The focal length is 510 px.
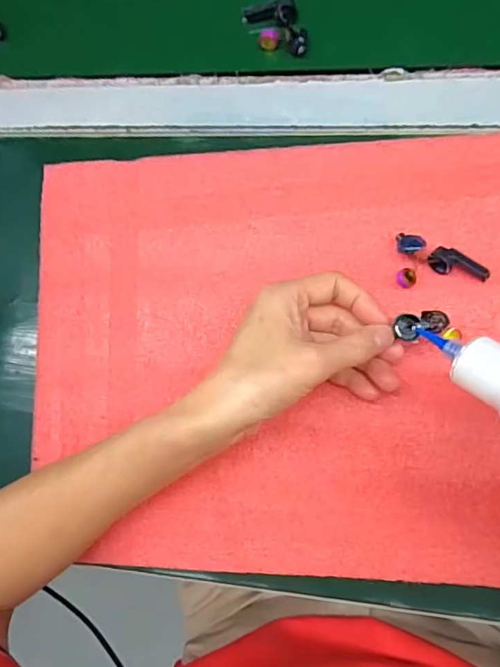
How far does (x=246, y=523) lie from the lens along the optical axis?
0.997 feet

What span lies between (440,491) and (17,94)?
15.56 inches

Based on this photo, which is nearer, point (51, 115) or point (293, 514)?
point (293, 514)

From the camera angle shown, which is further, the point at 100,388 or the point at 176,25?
the point at 176,25

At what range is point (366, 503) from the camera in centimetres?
29.6

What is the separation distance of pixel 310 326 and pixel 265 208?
0.088m

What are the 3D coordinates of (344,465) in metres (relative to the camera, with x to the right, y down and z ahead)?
(0.058, 0.081, 0.302)

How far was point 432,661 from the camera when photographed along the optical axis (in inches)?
11.46

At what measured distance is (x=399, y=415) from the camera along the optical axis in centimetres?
30.2

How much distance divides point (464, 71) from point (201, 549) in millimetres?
343

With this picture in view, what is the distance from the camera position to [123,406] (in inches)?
13.00

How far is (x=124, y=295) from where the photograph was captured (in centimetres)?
34.2

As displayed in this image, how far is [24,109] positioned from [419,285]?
304 mm

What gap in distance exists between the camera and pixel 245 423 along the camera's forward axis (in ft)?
0.834

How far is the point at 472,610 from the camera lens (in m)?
0.287

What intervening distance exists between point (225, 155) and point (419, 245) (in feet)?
0.449

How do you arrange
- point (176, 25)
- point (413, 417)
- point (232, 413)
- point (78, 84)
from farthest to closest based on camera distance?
point (176, 25) > point (78, 84) > point (413, 417) > point (232, 413)

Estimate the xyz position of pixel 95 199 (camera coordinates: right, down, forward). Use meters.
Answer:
(-0.105, -0.089, 0.355)

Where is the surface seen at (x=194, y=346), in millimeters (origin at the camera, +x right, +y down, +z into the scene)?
(-36, 9, 330)

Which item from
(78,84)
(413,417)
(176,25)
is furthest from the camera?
(176,25)

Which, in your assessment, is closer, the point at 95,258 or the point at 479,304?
the point at 479,304

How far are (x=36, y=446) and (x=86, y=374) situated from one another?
0.060m

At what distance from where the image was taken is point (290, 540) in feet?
0.980
